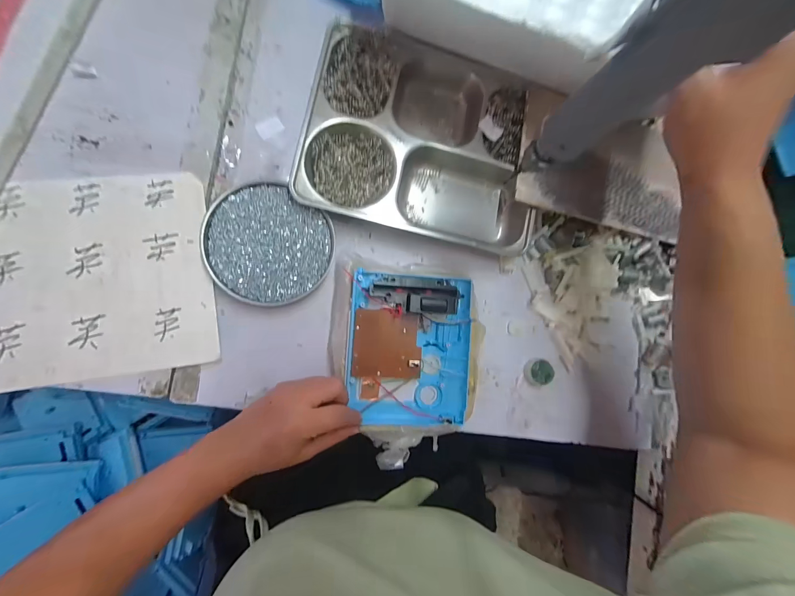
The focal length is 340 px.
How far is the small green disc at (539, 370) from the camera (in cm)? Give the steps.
Opposite edges: (523, 372), (554, 372)
Physical span ≈ 4.0 cm
Apparent span = 554 − 523 = 31 px
Distance = focal length × physical span ÷ apparent span = 340 × 4.0 ÷ 31 = 43.9 cm
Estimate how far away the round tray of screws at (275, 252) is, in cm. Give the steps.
Opposite edges: (200, 244), (334, 244)
Physical span ≈ 14.8 cm
Apparent span = 334 − 200 = 134 px
Distance = focal length × physical span ÷ apparent span = 340 × 14.8 ÷ 134 = 37.6 cm
